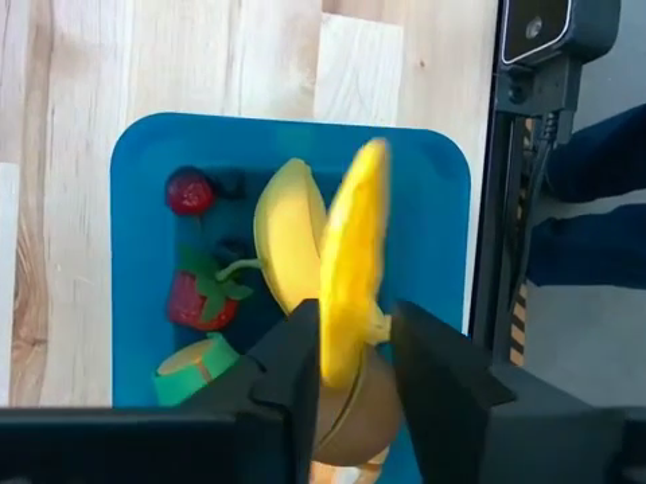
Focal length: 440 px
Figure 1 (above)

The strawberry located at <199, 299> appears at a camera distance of 18.2 cm.
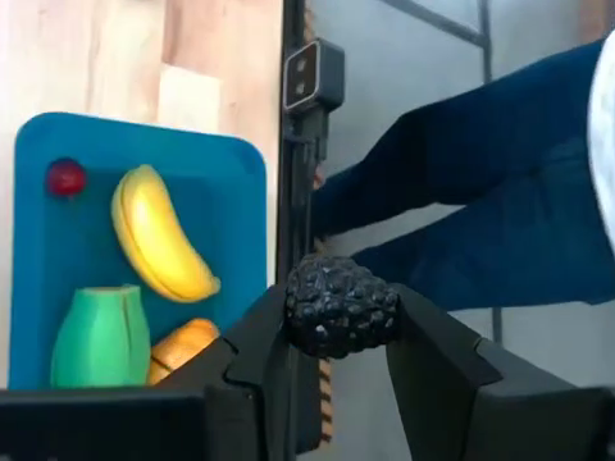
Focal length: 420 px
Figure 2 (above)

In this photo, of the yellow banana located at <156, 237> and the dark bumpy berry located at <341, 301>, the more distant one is the yellow banana.
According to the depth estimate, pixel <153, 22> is 29.5 cm from the camera.
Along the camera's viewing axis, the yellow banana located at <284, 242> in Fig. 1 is 18.7 cm out.
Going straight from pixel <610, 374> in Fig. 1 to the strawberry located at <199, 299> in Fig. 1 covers 141.4 cm.
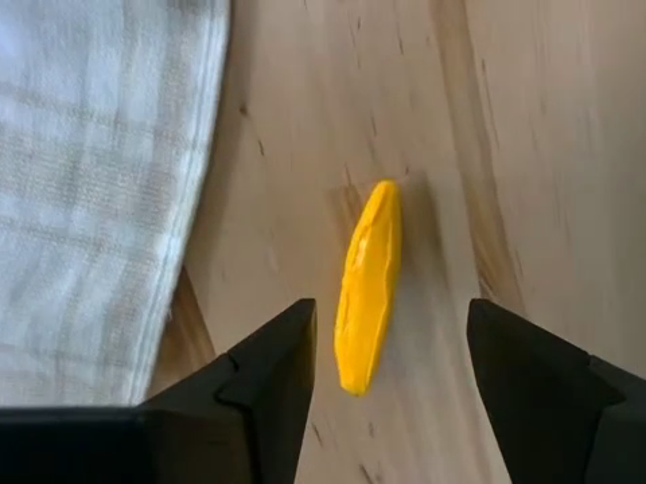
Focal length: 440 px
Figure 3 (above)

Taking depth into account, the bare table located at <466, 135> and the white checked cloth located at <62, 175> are 11.8 cm apart.
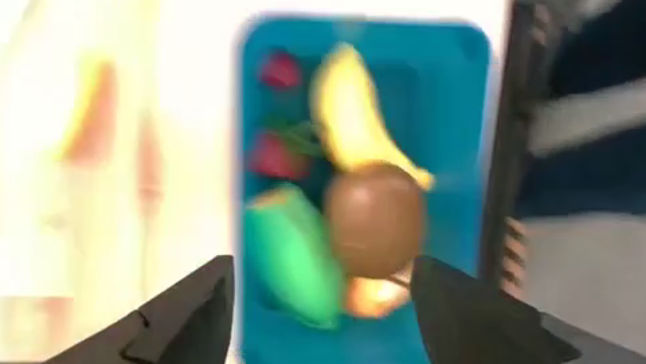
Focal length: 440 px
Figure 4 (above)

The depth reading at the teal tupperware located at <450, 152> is 24.9 cm.
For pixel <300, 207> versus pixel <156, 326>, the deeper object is pixel <300, 207>.
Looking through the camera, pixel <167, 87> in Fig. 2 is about 29.6 cm away.
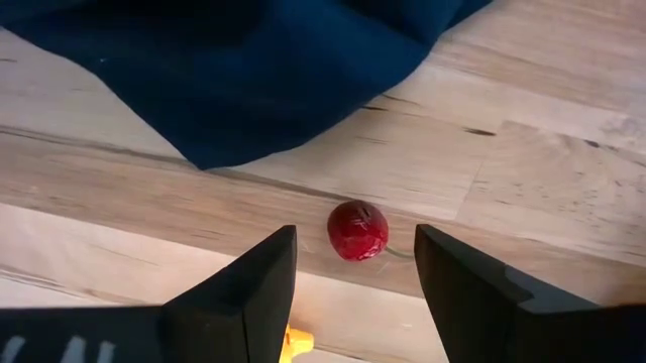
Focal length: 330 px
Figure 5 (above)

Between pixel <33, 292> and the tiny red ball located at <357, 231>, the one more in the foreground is the tiny red ball located at <357, 231>.
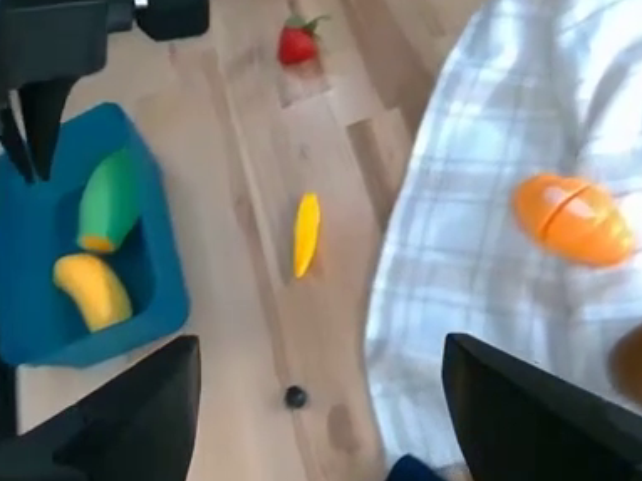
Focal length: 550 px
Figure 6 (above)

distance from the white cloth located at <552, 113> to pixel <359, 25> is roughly 18.0 cm
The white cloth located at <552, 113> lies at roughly 39.5 cm from the camera.
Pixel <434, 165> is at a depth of 40.6 cm.
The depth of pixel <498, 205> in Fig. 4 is 30.4 cm.
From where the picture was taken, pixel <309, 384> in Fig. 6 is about 36.6 cm away.
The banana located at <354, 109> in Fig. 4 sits 24.7 cm from the camera.
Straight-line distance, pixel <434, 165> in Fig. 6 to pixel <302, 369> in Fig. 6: 17.6 cm.
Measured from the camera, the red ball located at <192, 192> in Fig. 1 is 19.3 cm away.
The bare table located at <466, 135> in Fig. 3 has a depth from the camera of 12.7 cm.
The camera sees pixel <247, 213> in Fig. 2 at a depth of 26.7 cm.
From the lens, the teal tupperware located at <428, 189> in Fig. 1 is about 17.8 cm away.
